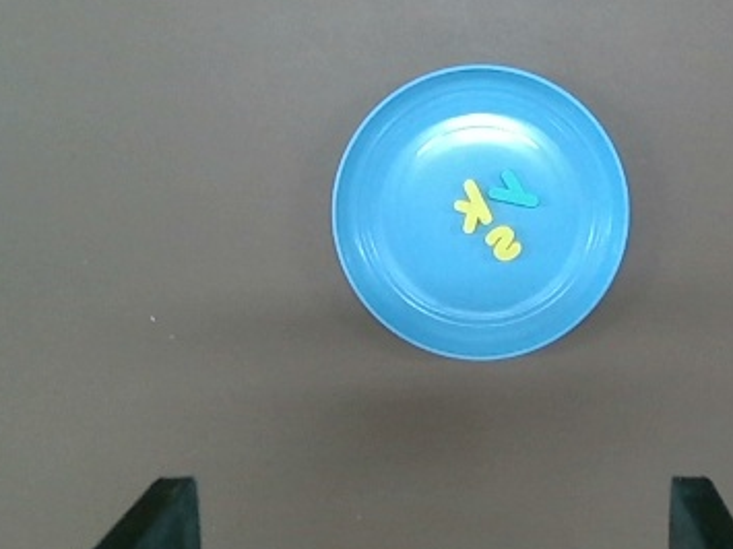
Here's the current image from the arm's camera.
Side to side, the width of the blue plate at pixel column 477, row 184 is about 7.8 inches.
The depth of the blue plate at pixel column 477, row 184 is 21.6 inches.
